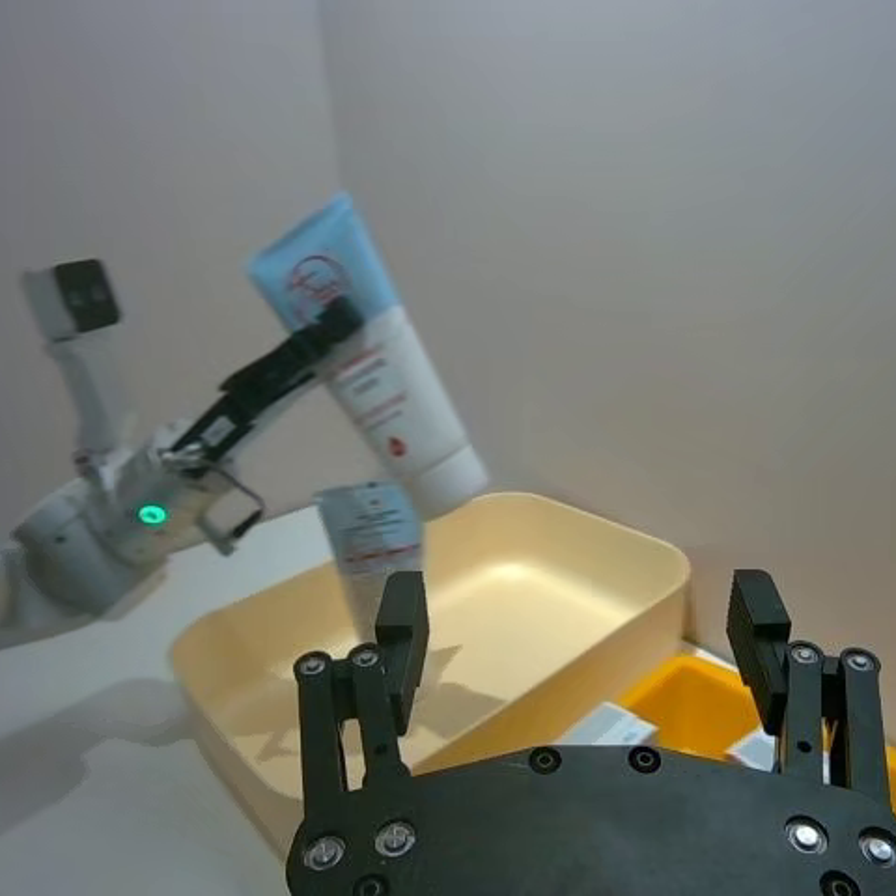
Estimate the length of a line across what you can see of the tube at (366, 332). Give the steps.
Actual span ≈ 17.3 cm
Endpoints: (293, 228), (479, 492)
Span in pixels = sqrt((479 - 293)^2 + (492 - 228)^2) = 323 px
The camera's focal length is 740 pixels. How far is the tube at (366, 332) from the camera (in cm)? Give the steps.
Distance from the camera = focal length * actual span / span in pixels = 740 * 17.3 / 323 = 39.6 cm
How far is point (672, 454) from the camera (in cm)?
56.8
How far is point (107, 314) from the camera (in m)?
0.427
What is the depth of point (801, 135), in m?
0.415
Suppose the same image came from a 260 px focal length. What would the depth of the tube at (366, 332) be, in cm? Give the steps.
Distance from the camera = focal length * actual span / span in pixels = 260 * 17.3 / 323 = 13.9 cm
